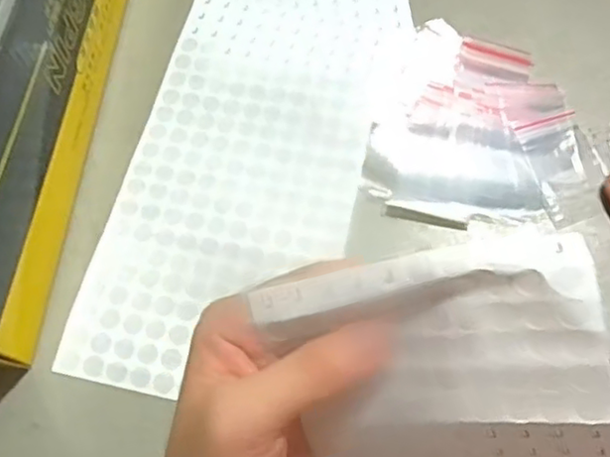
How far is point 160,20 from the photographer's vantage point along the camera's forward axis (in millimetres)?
407

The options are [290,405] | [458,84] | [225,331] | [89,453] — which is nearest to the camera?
[290,405]

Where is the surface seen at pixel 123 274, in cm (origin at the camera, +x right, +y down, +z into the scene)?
(-9.1, 2.2, 34.4)

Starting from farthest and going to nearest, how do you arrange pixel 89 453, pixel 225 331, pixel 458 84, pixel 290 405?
pixel 458 84, pixel 89 453, pixel 225 331, pixel 290 405

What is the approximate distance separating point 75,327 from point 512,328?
0.696ft

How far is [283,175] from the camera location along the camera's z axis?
1.163 feet

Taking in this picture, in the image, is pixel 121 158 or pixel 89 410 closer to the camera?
pixel 89 410

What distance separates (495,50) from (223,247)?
0.612ft

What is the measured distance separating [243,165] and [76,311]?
11.2 centimetres

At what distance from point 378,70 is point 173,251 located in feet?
0.49

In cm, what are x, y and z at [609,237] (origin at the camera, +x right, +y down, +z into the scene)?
(15.5, 0.4, 32.8)

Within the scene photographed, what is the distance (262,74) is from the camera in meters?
0.38

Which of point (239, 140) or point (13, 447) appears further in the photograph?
point (239, 140)

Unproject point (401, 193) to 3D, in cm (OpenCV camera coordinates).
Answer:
(5.0, -1.8, 34.0)

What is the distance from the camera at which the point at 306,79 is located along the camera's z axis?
1.217 feet

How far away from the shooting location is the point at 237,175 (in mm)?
359

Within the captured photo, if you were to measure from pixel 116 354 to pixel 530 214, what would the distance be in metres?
0.22

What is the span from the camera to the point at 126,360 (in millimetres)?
330

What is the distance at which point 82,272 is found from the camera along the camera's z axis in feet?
1.15

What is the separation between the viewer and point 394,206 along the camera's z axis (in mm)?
339

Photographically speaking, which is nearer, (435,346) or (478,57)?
(435,346)

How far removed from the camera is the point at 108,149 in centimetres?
37.3
